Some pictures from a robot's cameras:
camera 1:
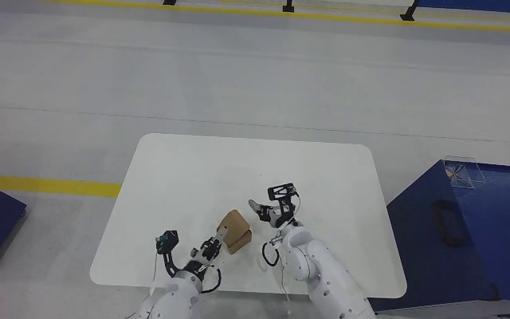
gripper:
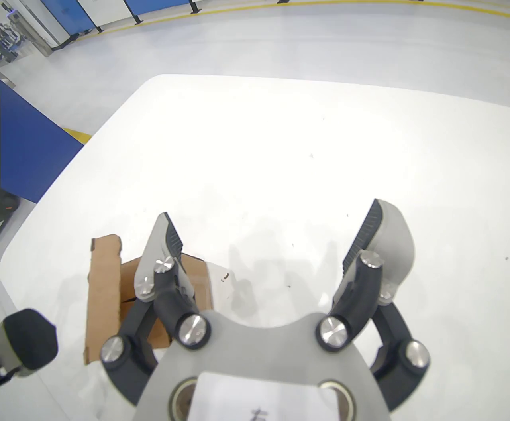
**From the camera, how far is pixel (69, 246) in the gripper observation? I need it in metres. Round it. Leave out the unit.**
0.30

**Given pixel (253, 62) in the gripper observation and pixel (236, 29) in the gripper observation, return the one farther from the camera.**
pixel (236, 29) in the gripper observation

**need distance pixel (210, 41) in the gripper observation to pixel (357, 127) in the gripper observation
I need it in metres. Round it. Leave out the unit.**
2.56

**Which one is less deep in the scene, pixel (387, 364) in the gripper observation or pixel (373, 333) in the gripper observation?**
pixel (387, 364) in the gripper observation

